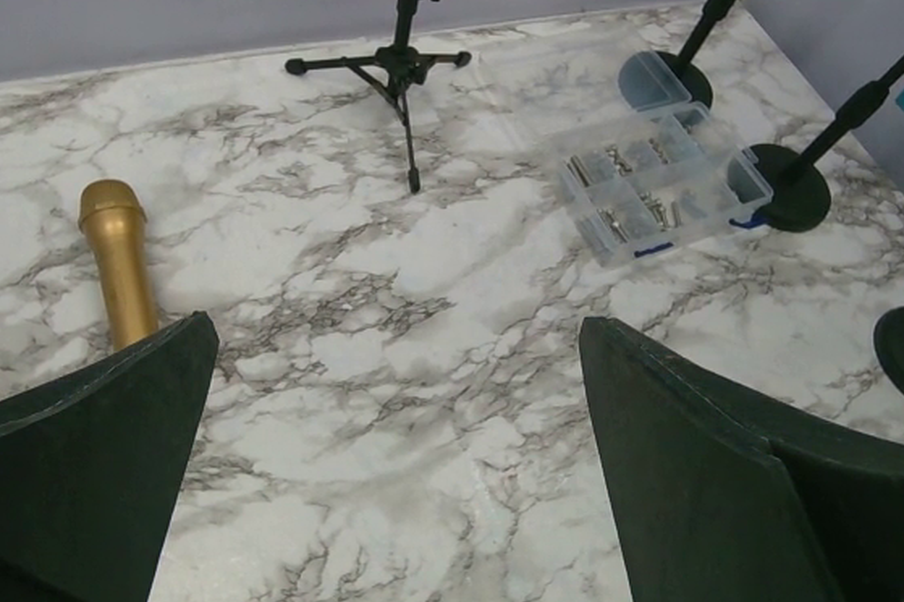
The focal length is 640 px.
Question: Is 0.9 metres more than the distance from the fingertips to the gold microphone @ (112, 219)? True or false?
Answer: True

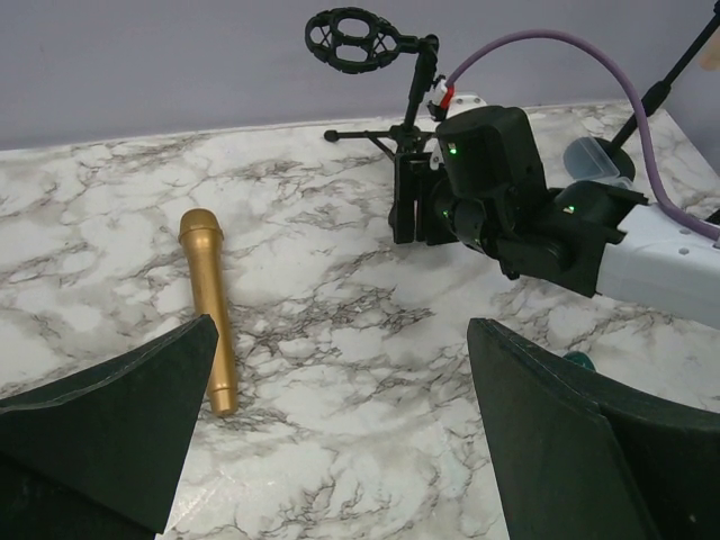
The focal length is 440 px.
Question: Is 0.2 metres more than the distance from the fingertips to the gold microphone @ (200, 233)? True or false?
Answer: False

